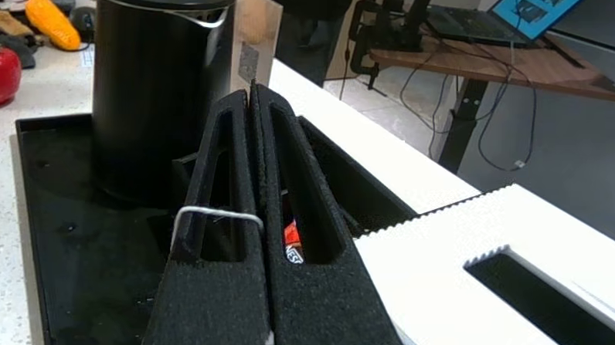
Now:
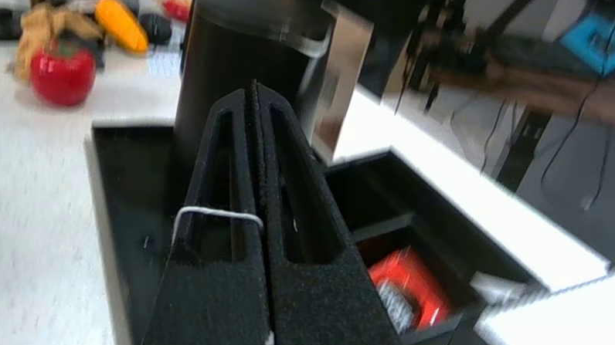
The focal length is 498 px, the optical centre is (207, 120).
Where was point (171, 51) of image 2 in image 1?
hidden
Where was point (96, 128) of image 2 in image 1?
[20, 123]
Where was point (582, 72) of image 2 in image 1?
[512, 39]
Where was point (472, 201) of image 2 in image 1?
[395, 163]
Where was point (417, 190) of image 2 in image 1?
[325, 152]
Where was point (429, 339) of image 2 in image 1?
hidden
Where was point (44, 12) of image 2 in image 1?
out of view
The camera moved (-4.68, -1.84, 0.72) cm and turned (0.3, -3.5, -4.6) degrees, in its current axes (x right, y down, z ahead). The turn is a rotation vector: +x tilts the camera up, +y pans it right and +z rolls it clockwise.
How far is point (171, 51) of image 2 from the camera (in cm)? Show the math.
Match in image 1: hidden, so can't triangulate
Estimated depth ~ 85.0 cm
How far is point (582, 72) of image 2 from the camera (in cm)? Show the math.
Match in image 1: (512, 39)
Lens distortion: too large to triangulate
Estimated depth ~ 109.9 cm
